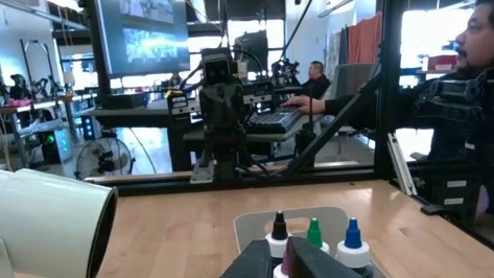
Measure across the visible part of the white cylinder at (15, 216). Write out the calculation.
Physical size ≈ 8.4 cm
Endpoints: (8, 251), (26, 169)
Size in pixels = √((26 - 8)² + (251 - 169)²) = 84 px
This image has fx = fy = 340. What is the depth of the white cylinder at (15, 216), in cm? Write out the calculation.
Depth = focal length · physical size / size in pixels = 340 · 8.4 / 84 = 34.0 cm
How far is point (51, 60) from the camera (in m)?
4.15
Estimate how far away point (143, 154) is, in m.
3.48
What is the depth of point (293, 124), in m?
1.03
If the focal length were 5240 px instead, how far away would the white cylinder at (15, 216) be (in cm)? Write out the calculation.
Depth = focal length · physical size / size in pixels = 5240 · 8.4 / 84 = 524.0 cm
